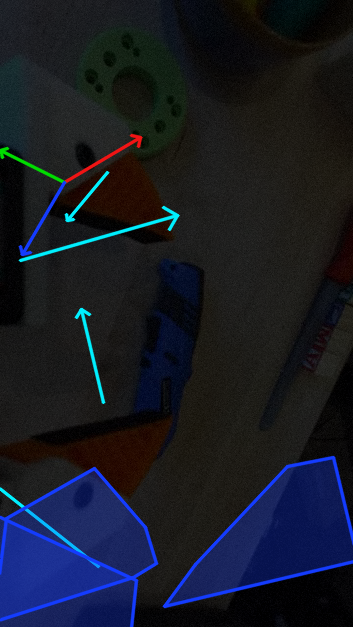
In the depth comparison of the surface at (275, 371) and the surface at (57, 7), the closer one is the surface at (57, 7).
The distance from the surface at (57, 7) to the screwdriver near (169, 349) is 277 mm.
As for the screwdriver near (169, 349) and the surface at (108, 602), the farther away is the surface at (108, 602).
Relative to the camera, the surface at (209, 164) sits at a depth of 337 mm.
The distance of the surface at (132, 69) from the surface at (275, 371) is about 341 mm.
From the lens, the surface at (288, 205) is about 380 mm away.
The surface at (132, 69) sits 279 mm from the camera.
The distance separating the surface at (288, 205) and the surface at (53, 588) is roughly 503 mm.
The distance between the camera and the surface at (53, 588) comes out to 409 mm.
